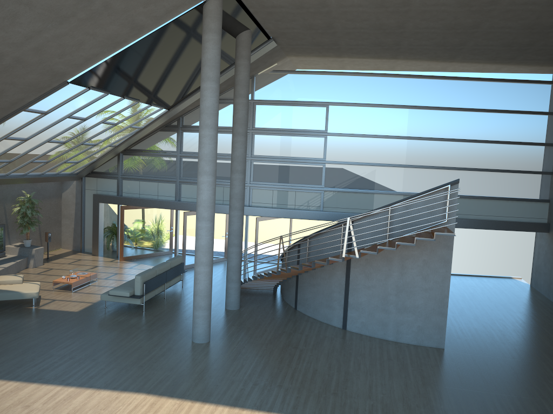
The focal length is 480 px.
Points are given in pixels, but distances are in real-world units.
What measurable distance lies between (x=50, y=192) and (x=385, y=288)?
43.3ft

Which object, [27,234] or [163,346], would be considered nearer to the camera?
[163,346]

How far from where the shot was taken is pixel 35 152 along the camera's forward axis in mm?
13147

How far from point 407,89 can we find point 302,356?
31.1 feet

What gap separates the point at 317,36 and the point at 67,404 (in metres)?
10.1

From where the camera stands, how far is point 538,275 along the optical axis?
51.8ft

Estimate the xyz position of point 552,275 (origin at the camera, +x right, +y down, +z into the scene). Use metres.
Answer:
(8.42, 2.10, 14.60)

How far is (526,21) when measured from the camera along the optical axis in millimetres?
10423

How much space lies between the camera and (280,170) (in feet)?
51.4

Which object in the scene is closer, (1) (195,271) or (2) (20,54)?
(2) (20,54)

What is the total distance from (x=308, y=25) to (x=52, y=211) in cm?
1205

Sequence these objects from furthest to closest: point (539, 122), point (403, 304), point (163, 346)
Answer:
point (539, 122) > point (403, 304) > point (163, 346)

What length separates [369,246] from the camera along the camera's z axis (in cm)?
1052

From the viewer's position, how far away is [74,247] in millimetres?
18375

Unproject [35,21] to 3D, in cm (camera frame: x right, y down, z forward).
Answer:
(-376, -290, 746)

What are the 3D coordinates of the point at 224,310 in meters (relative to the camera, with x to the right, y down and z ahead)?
(-1.31, 2.62, 12.06)

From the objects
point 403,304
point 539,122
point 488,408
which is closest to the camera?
point 488,408

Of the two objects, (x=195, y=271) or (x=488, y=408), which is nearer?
(x=488, y=408)

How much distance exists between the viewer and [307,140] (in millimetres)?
15462

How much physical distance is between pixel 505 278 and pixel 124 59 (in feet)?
48.0

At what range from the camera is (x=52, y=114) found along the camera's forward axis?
11.1m

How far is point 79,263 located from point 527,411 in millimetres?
13805

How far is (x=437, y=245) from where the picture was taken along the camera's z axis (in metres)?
10.1
